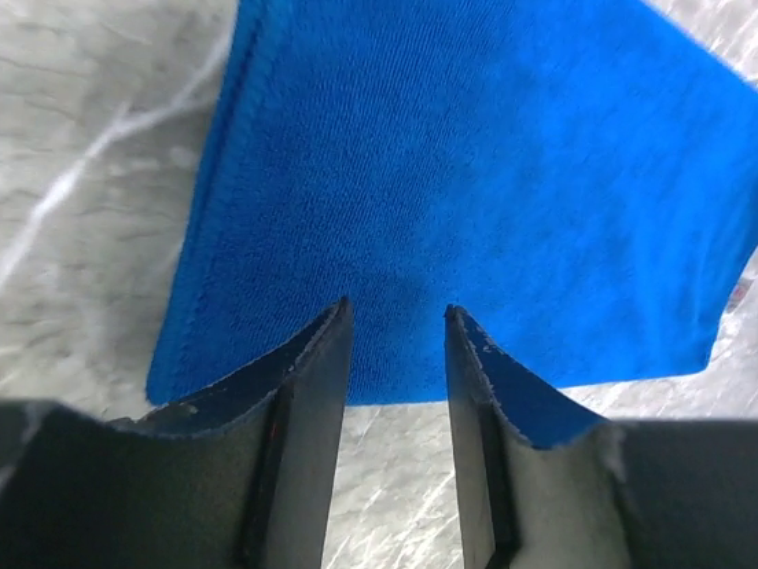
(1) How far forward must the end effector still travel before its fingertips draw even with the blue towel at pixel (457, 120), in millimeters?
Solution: 58
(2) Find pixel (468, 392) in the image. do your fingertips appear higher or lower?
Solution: higher
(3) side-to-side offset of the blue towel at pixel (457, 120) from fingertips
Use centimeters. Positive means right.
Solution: +1.8
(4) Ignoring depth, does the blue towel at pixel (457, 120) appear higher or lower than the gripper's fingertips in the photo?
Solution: higher
